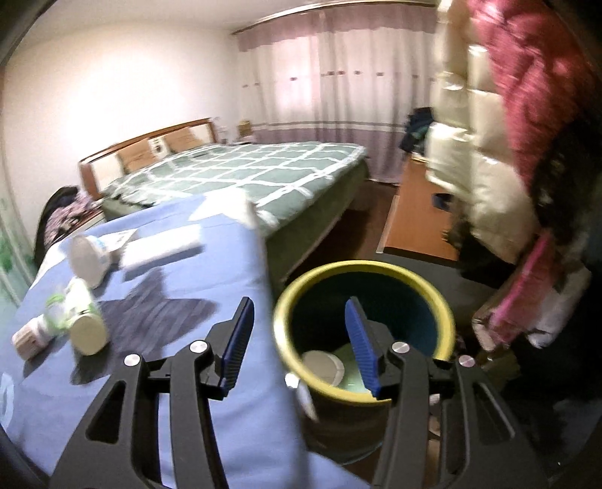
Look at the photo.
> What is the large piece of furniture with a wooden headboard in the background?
A bed
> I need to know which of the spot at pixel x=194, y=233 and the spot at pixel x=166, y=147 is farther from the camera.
spot at pixel x=166, y=147
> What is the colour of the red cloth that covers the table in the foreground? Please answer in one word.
Blue
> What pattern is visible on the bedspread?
White grid-like lines on green
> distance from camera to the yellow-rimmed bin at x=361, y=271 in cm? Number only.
37.3
